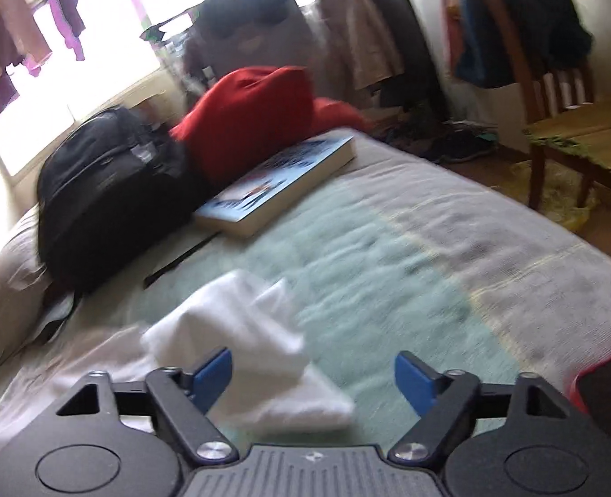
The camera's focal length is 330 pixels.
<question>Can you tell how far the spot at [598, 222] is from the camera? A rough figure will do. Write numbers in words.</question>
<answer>eighty-three centimetres</answer>
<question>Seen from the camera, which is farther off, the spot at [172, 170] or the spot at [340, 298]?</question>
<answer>the spot at [172, 170]</answer>
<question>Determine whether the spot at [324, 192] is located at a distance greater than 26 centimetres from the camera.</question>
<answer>yes</answer>
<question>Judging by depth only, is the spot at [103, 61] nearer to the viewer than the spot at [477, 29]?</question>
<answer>no</answer>
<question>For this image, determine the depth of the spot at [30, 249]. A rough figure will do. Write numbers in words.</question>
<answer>sixty-three centimetres</answer>
